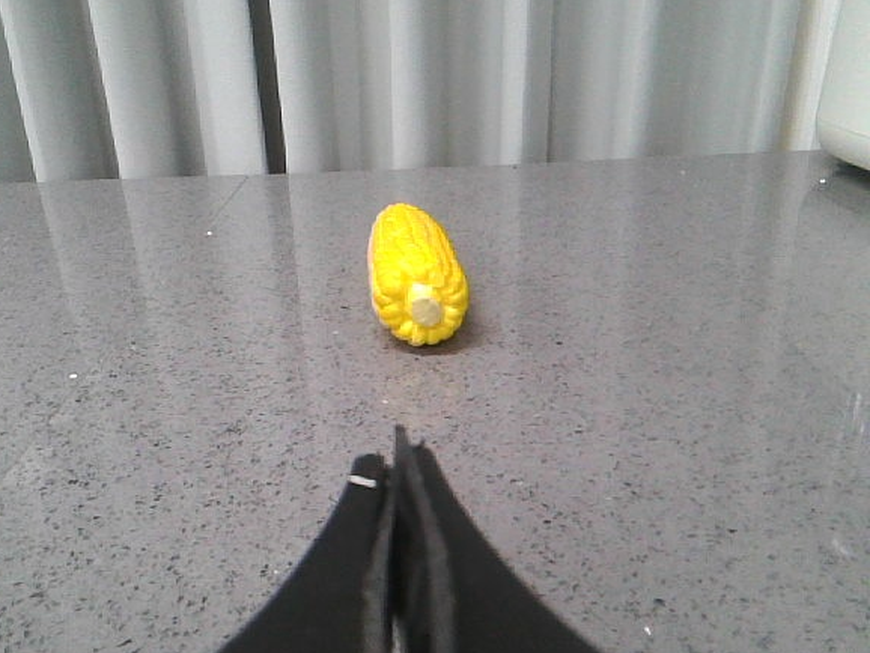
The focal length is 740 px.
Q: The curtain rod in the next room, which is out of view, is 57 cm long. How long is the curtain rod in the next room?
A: 57 cm long
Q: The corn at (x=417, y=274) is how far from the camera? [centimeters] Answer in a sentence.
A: In camera coordinates, the corn at (x=417, y=274) has a depth of 36.0 cm.
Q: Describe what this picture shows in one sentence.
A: A yellow ear of corn lies on a speckled grey-brown surface, with pale vertical folds or panels behind it and dark gripper fingers at the bottom of the view.
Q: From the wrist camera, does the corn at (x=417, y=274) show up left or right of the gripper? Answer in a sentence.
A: For alignment with the corn at (x=417, y=274), the direction of travel is right.
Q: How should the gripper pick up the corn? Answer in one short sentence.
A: Open the fingers and grip it gently across its sides, near the middle.
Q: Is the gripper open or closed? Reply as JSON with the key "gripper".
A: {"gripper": "closed"}
